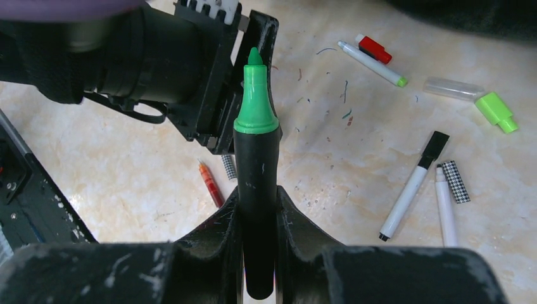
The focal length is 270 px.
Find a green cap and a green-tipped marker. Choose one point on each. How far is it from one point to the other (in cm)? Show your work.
Green cap: at (491, 106), depth ~ 22.0 cm
Green-tipped marker: at (256, 132), depth ~ 9.0 cm
Difference in the image plane ~ 18.8 cm
Depth difference = 22.0 - 9.0 = 13.0 cm
Distance = sqrt(difference in the image plane**2 + depth difference**2) = sqrt(18.8**2 + 13.0**2) = 22.9 cm
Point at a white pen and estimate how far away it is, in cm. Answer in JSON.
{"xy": [351, 50], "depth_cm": 28.0}
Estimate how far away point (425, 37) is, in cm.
26.2
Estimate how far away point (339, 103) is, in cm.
28.1
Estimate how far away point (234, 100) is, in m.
0.185
